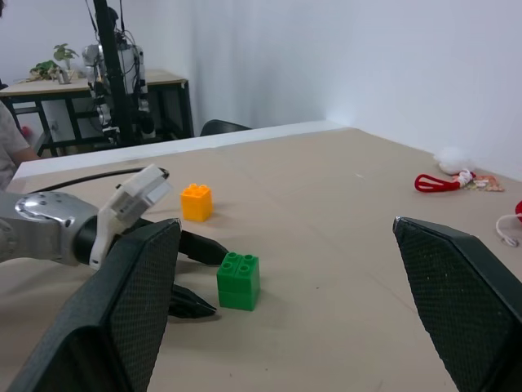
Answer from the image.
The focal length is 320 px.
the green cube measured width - 3.8 cm
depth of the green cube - 27.1 cm
